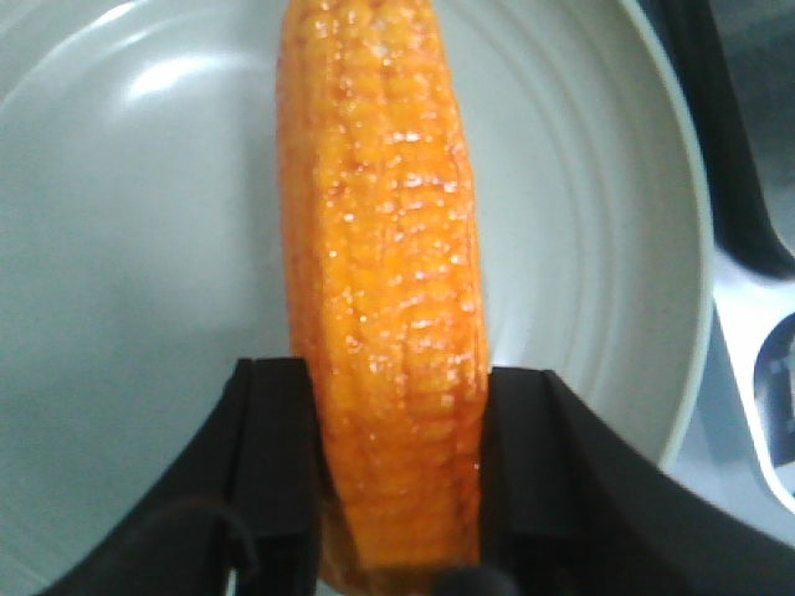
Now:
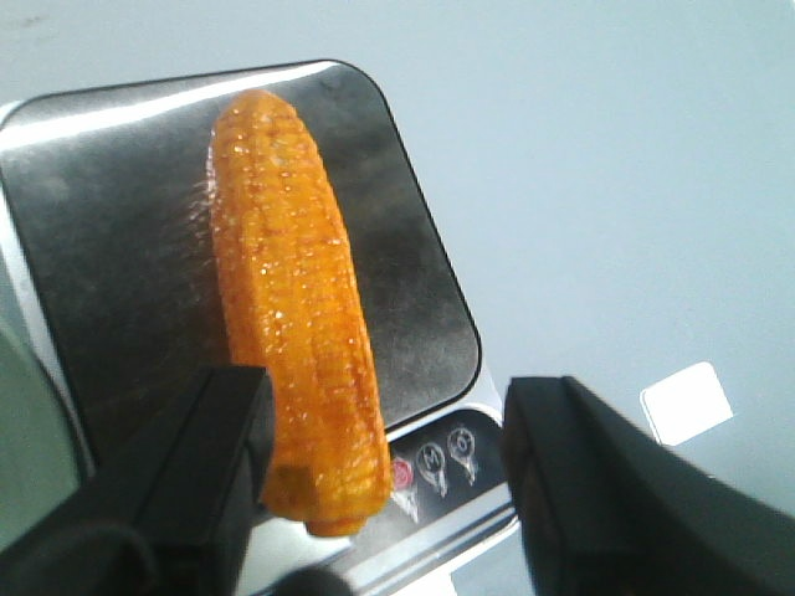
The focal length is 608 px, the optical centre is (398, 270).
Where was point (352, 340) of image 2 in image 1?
moved
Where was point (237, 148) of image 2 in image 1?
moved
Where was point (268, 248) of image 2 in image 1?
moved
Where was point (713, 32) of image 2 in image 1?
out of view
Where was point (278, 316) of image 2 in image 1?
moved
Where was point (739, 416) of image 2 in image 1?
out of view
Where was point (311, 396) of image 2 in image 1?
moved
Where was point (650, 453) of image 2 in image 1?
on the gripper
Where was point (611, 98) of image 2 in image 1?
out of view
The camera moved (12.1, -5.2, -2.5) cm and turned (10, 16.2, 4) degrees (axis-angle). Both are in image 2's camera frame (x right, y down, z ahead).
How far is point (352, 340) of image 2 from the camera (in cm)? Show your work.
Match in image 1: it moved, so can't triangulate
Depth: about 17.2 cm
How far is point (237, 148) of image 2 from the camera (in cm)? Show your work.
Match in image 1: it moved, so can't triangulate
Depth: about 17.9 cm
